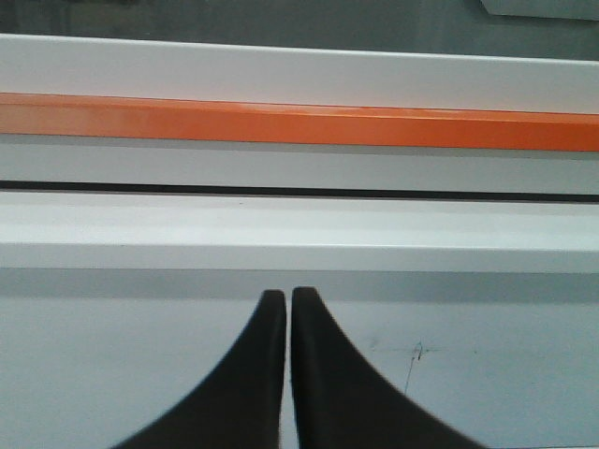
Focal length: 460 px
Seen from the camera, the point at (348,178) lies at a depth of 336 millimeters.
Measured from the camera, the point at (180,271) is 301 millimeters away.
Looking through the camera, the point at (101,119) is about 294 millimeters away.
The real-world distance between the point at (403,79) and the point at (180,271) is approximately 197 millimeters.
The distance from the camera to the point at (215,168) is 324 millimeters.
